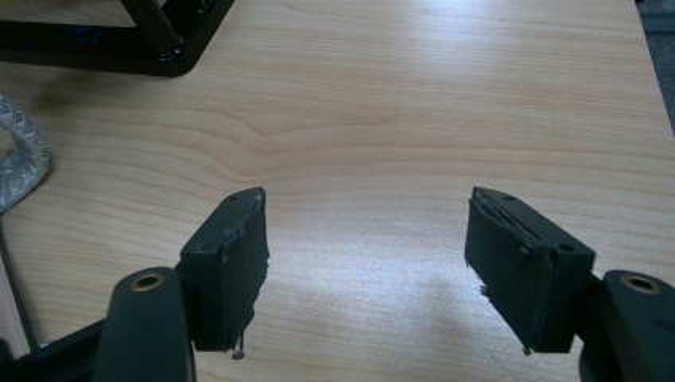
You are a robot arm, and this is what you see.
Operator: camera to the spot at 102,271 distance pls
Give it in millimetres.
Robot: 159 mm.
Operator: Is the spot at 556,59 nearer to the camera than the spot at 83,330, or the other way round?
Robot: The spot at 83,330.
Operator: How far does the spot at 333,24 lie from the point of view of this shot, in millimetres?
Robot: 223 mm.
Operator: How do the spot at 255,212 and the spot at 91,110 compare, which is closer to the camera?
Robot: The spot at 255,212.
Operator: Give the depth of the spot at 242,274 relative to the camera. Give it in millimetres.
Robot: 79 mm.
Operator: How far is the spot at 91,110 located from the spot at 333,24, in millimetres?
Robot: 160 mm.
